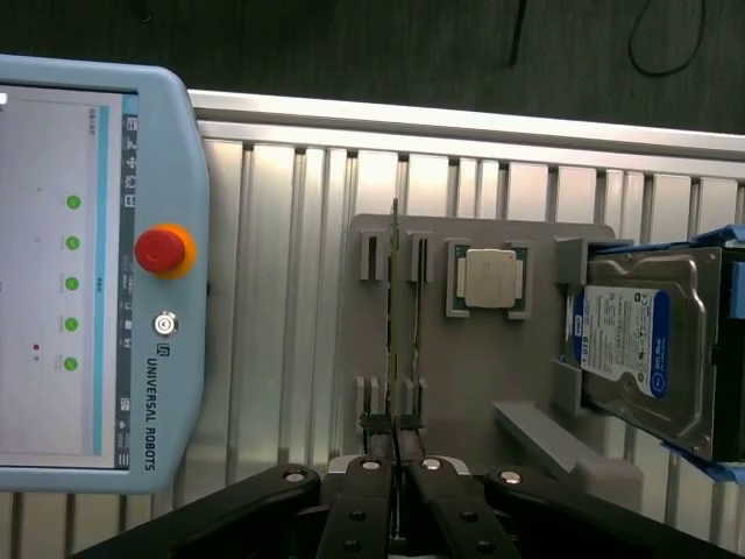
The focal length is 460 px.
In a horizontally mirrored copy of this shot, the red stop button located at [158, 247] sits on which side of the square metal processor socket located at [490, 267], right or left?
(a) left
(b) right
=> (b)
For a person facing the camera, which one is on their right, the square metal processor socket or the red stop button located at [158, 247]?
(a) the square metal processor socket
(b) the red stop button
=> (b)
